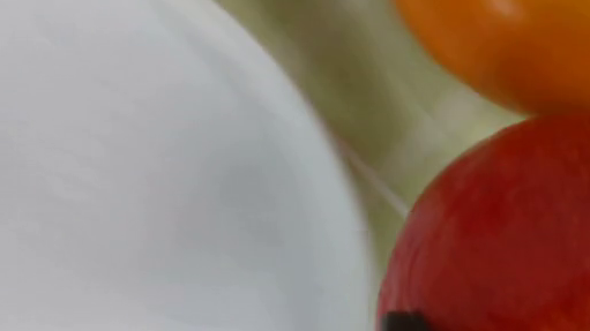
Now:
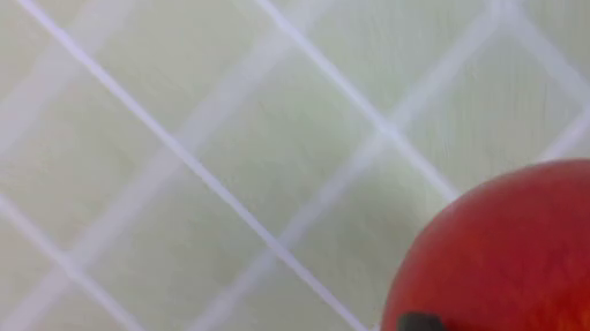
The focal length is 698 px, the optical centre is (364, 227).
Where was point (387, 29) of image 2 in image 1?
out of view
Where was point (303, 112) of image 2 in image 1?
out of view
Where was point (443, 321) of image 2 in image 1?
on the gripper
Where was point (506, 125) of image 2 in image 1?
out of view
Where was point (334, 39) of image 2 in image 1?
out of view
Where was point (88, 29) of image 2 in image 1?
out of view
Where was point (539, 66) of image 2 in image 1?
out of view
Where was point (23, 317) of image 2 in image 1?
out of view
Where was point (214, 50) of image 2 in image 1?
out of view
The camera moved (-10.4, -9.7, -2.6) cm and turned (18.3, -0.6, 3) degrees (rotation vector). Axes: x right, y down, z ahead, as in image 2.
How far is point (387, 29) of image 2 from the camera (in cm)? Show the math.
Same point in image 1: out of view, so can't triangulate
Estimated depth ≈ 20.6 cm
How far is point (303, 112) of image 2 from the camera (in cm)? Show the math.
Same point in image 1: out of view, so can't triangulate
Estimated depth ≈ 20.8 cm
